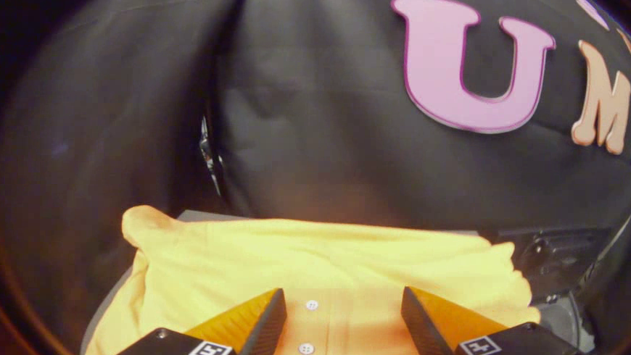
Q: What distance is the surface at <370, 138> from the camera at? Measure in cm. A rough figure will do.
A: 42 centimetres
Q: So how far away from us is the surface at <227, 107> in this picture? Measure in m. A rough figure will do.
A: 0.44 metres
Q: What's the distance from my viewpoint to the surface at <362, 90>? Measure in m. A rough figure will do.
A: 0.38 metres
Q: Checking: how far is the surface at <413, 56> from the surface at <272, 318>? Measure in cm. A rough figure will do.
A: 43 centimetres
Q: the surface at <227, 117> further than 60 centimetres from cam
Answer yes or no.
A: No
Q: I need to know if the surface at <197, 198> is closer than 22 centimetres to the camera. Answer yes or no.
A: No
